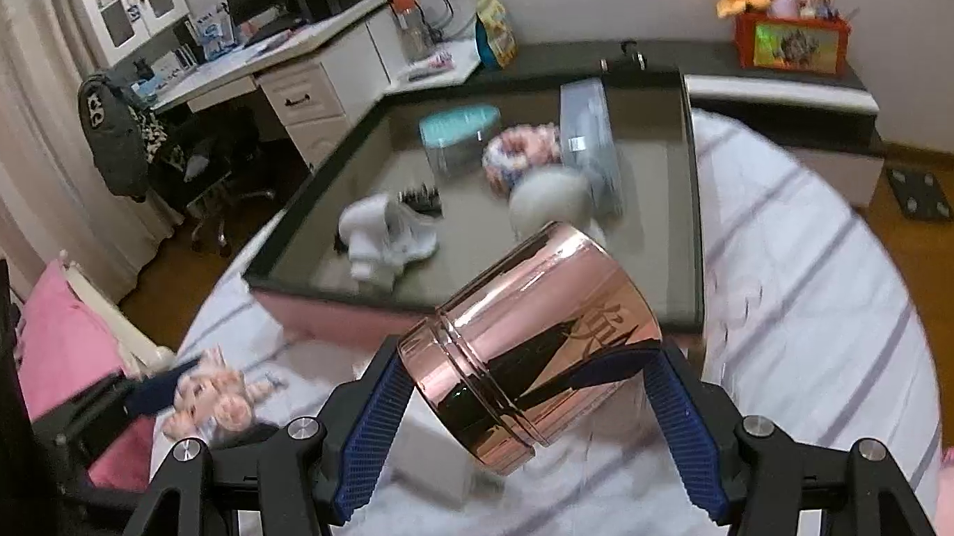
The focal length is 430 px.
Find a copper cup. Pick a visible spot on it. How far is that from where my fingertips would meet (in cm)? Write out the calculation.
Where the fingertips would meet: at (530, 354), depth ≈ 12.9 cm
Copper cup: at (506, 362), depth ≈ 8.6 cm
Ahead = object depth - fingertip depth = 8.6 - 12.9 = -4.3 cm
Right of the fingertips ≈ -0.5 cm
Down from the fingertips ≈ -1.0 cm
Distance = √(ahead² + right² + down²) = √((-4.3)² + (-0.5)² + (-1.0)²) = 4.4 cm
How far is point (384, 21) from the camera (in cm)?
125.1
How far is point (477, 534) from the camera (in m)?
0.164
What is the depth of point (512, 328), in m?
0.089
